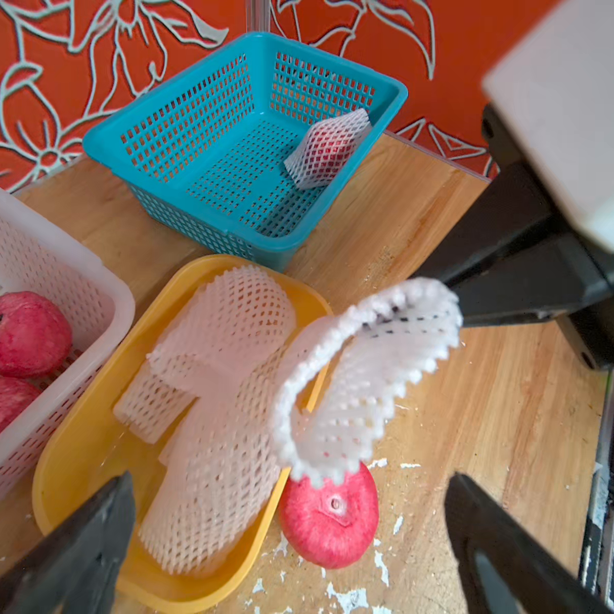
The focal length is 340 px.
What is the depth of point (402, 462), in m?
0.311
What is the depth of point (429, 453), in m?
0.316
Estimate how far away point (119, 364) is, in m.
0.265
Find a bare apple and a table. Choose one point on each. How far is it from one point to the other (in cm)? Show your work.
Bare apple: at (329, 521), depth ≈ 25.5 cm
Table: at (500, 414), depth ≈ 34.0 cm
Gap in the image plane ≈ 18.4 cm
Depth gap = 34.0 - 25.5 = 8.5 cm
Total distance = √(gap in the image plane² + depth gap²) = √(18.4² + 8.5²) = 20.3 cm
